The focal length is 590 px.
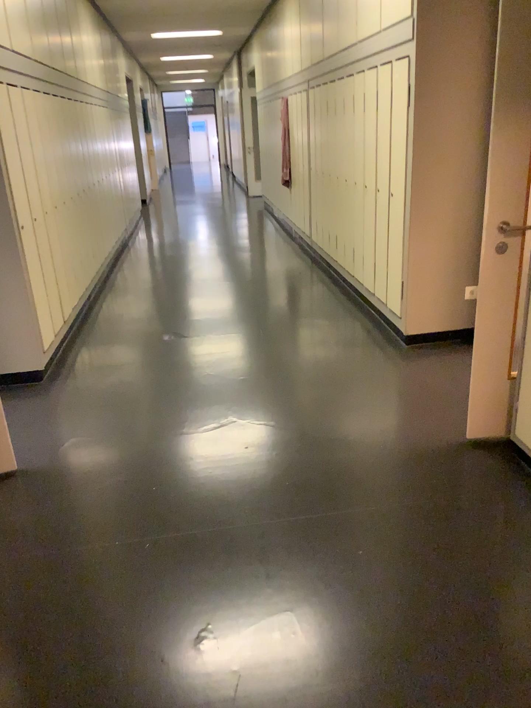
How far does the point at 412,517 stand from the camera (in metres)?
2.27

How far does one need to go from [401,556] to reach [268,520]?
528 mm

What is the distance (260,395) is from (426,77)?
2059 millimetres

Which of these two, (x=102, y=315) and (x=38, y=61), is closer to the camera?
(x=38, y=61)

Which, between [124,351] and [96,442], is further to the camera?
[124,351]

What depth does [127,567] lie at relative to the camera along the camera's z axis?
6.90 ft

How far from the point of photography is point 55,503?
2496 millimetres

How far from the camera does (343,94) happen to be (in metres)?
4.78

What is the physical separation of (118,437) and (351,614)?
5.26ft

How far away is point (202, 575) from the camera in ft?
6.72

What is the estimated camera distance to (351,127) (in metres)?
4.68

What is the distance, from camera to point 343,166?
4.98 meters

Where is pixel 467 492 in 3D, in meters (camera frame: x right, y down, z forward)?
(0.83, 0.60, 2.39)

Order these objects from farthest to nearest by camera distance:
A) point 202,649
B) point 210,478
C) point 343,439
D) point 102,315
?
point 102,315 > point 343,439 > point 210,478 > point 202,649

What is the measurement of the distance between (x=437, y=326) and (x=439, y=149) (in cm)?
112

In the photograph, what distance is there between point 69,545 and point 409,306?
2563 mm

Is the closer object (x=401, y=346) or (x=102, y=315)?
(x=401, y=346)

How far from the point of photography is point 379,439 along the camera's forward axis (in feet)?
9.31

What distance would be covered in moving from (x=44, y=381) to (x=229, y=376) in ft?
3.91

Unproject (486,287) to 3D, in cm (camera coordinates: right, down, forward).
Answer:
(92, -24, 244)

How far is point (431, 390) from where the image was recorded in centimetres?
330

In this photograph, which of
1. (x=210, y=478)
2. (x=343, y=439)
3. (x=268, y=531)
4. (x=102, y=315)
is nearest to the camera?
(x=268, y=531)

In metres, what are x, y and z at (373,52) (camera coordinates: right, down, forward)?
(0.75, -2.02, 4.03)
